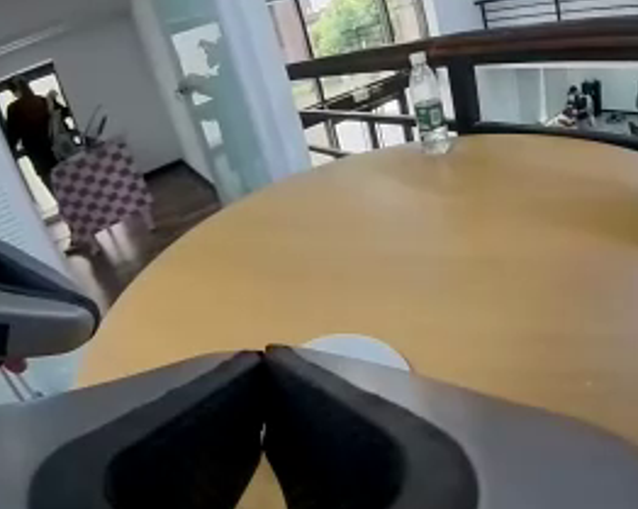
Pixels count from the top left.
Query: What's the range from the camera to the surface at column 64, row 142 in m?
Result: Somewhere near 2.51 metres.
Query: Taking 0.7 metres as the threshold, is the surface at column 266, row 103 beyond it from the camera?
Result: yes
Query: How far from the surface at column 420, row 227 is the surface at column 64, row 142 in m?
Result: Approximately 3.09 metres.
Query: How far does the surface at column 105, row 18 lie from the point of view of this shot in m?
Result: The surface at column 105, row 18 sits about 3.04 metres away.
Query: How much more remote from the camera is the surface at column 546, row 105 than the surface at column 512, row 398 in m?
Result: Looks like 4.62 metres.
Query: What distance separates the surface at column 420, row 227 from the camera in m?
Result: Somewhere near 0.58 metres.
Query: Depth reading at the surface at column 327, row 169 in m?
Result: That's 0.89 metres.
